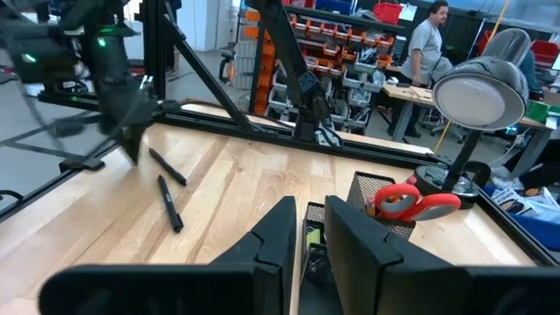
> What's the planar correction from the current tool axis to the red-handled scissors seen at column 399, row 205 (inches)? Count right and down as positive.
(3.9, 3.0)
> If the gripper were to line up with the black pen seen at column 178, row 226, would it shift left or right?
left
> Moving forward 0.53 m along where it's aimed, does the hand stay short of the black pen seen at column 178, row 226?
No.
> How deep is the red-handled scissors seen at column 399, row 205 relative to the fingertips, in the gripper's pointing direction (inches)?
5.3
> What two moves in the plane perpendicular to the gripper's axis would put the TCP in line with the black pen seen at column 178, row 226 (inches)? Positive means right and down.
(-5.6, 5.9)
